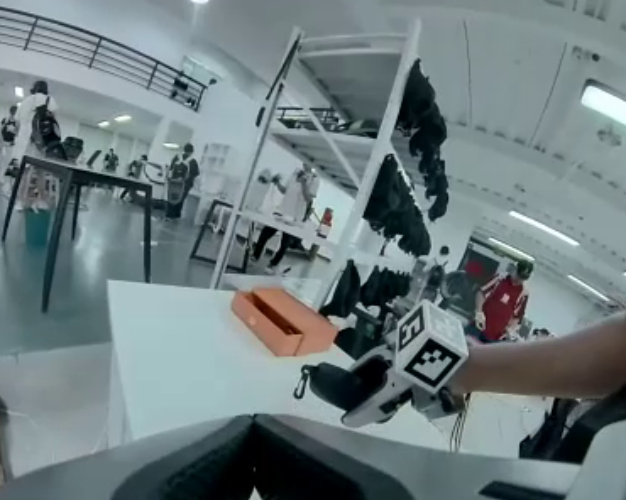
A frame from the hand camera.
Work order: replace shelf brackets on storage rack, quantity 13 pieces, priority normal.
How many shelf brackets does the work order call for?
The work order calls for 13 pieces.
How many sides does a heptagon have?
Seven sides
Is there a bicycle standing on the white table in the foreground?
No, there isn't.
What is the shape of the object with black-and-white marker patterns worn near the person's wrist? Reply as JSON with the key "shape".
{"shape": "cube"}
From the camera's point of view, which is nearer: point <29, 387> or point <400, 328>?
Closer: point <400, 328>
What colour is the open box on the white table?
The open box is orange.
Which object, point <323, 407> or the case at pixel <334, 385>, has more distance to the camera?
Point <323, 407>, by depth.
